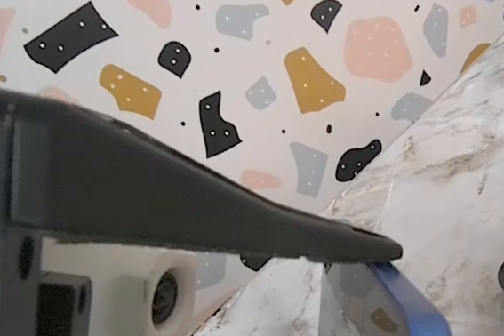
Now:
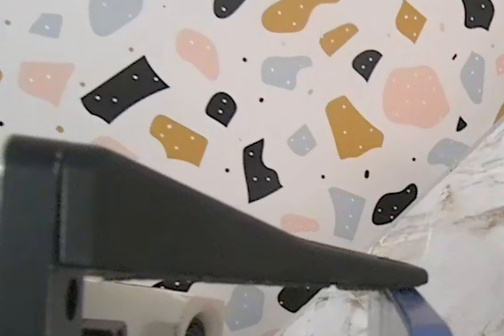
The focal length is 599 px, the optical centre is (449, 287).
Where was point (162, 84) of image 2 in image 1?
[111, 32]
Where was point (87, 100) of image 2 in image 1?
[31, 48]
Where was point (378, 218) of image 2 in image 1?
[341, 174]
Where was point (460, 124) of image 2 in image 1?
[424, 78]
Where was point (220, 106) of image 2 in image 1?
[174, 56]
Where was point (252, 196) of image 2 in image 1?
[210, 151]
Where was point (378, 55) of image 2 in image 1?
[337, 5]
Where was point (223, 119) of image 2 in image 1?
[177, 70]
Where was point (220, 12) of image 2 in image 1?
out of view
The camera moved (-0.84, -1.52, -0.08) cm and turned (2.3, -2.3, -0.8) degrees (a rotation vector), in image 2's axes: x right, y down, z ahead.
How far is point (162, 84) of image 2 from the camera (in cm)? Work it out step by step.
Same point in image 1: (111, 32)
Lens distortion: small, but non-square pixels can throw off triangulation
Depth ~ 43.2 cm
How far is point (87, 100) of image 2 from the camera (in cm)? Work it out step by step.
Same point in image 1: (31, 48)
Lens distortion: small, but non-square pixels can throw off triangulation
Depth ~ 41.4 cm
